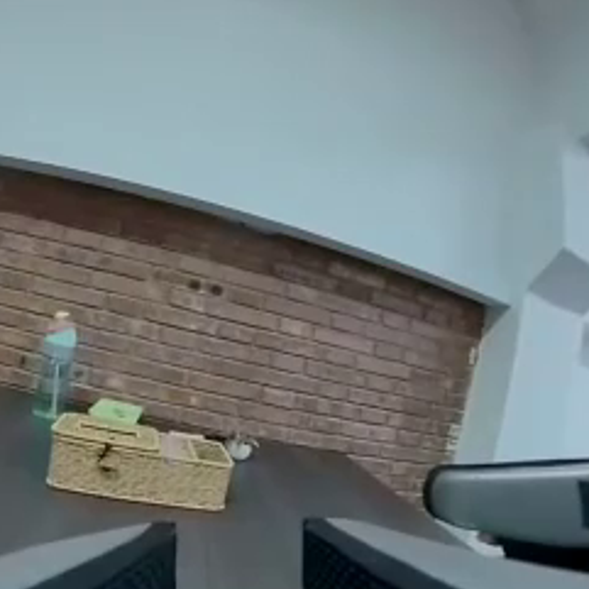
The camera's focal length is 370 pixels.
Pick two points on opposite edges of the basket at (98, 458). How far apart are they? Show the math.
True size ~ 30.7 cm
Opposite edges: (51, 448), (229, 482)
Size in pixels = sqrt((229 - 51)**2 + (482 - 448)**2) = 181 px
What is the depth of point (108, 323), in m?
1.11
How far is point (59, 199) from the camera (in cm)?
106.1
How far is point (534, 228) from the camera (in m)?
1.20
